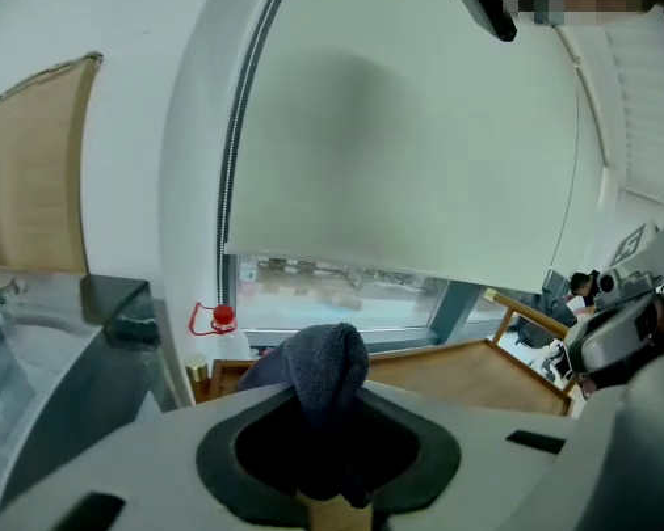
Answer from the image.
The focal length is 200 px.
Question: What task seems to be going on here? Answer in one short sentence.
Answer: The robot seems to be handling a dark grey-blue cloth.

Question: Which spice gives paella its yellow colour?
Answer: Saffron

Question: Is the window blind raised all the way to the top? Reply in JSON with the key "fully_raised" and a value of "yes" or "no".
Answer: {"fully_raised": "no"}

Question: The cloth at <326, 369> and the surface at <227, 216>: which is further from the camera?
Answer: The surface at <227, 216>

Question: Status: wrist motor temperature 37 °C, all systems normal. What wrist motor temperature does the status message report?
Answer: 37 °C

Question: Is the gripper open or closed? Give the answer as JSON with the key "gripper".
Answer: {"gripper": "closed"}

